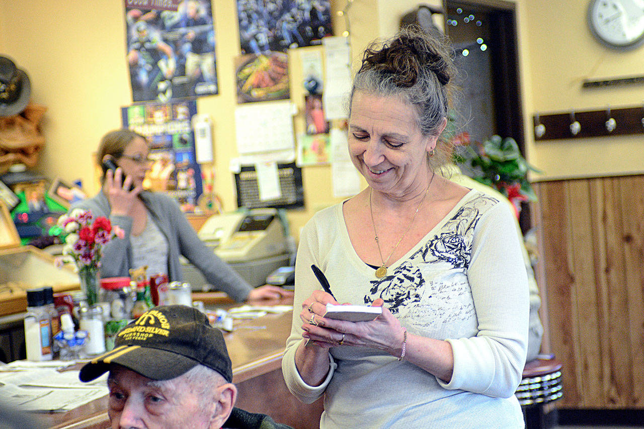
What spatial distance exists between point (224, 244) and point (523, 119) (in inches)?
84.1

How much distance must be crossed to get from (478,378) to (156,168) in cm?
358

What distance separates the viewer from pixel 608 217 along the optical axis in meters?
3.91

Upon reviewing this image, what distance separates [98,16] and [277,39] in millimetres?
1544

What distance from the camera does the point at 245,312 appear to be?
105 inches

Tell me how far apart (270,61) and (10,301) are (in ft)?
6.76

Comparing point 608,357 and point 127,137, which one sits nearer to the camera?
point 127,137

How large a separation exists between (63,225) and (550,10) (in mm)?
3476

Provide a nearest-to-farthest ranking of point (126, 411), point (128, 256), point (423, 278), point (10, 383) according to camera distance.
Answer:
1. point (126, 411)
2. point (423, 278)
3. point (10, 383)
4. point (128, 256)

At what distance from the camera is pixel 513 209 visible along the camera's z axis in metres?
3.27

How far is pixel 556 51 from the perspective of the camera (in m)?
4.23

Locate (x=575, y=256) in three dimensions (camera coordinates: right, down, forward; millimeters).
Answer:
(1609, 268, 3988)

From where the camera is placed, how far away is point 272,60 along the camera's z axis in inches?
157

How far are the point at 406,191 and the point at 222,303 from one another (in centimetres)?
176

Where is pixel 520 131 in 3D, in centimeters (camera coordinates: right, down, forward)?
(131, -55, 417)

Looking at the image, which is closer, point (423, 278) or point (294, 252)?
point (423, 278)

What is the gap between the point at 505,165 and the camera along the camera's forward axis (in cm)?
346

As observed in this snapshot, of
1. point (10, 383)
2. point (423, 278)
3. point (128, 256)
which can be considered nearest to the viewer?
point (423, 278)

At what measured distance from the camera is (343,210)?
5.25ft

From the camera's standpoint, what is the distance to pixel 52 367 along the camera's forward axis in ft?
6.36

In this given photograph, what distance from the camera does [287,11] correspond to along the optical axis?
3879mm

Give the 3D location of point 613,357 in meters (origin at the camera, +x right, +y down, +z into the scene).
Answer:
(1.80, 0.88, 3.88)

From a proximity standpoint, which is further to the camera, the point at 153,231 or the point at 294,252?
the point at 294,252
